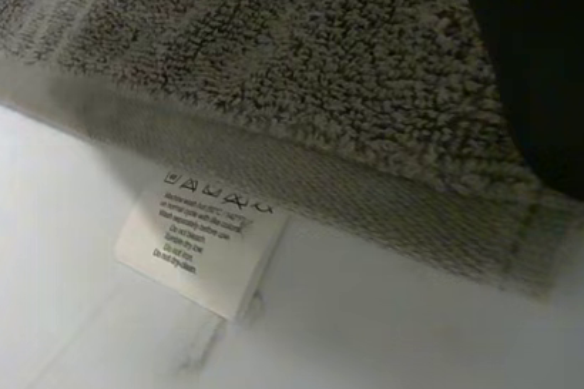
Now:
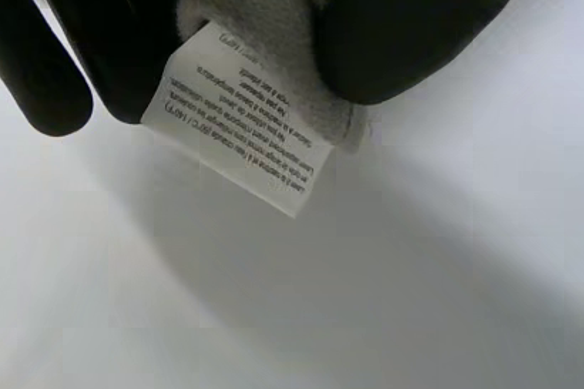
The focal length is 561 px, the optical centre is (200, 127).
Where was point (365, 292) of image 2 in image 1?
out of view
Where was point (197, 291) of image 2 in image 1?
out of view
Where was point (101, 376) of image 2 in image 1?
out of view
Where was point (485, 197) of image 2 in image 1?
out of view
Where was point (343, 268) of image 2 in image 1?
out of view
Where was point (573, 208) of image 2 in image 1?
out of view
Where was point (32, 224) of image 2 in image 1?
out of view
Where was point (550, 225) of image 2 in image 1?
out of view
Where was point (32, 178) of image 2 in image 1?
out of view
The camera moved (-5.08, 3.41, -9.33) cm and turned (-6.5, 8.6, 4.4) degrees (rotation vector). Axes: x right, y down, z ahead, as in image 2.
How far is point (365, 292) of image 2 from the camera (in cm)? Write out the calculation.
Same point in image 1: out of view, so can't triangulate
Depth: about 20.4 cm
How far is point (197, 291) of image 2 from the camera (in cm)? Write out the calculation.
Same point in image 1: out of view, so can't triangulate
Depth: about 23.6 cm
